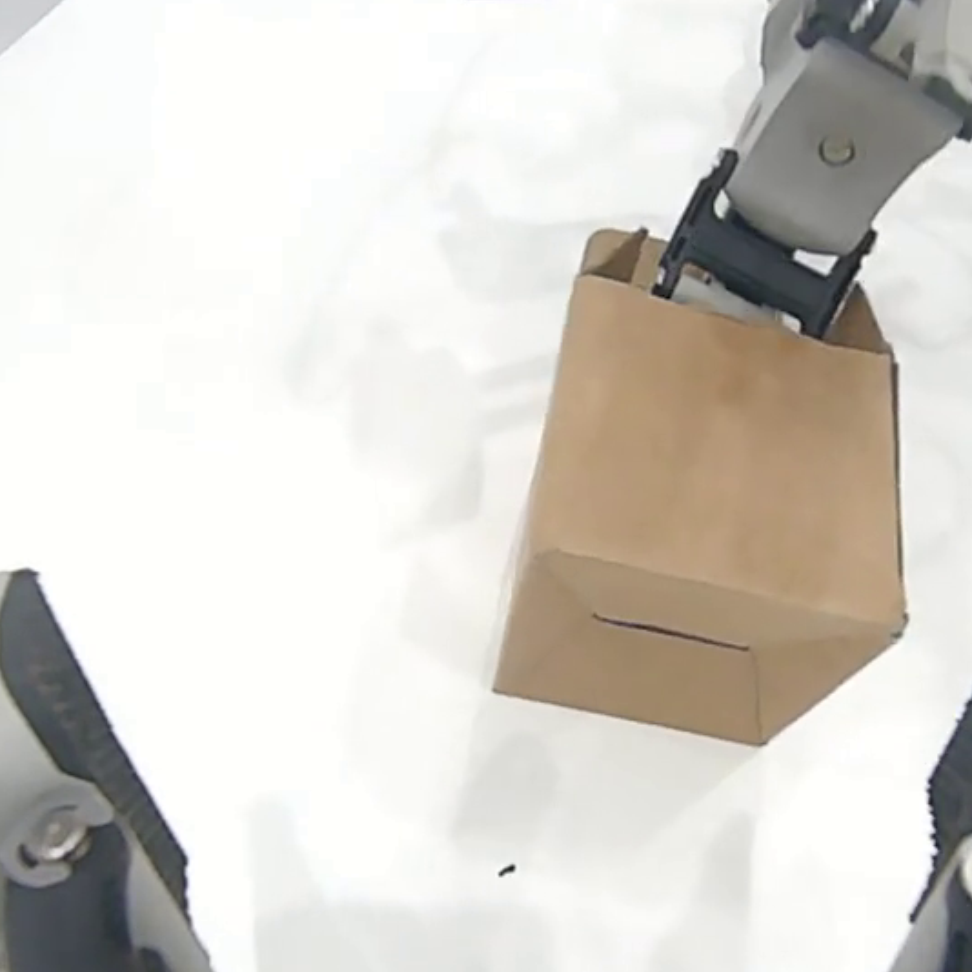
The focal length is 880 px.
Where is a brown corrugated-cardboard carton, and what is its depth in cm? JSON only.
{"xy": [712, 528], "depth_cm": 18.7}
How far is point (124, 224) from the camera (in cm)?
29.6
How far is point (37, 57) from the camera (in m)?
0.324
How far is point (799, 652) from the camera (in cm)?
19.9
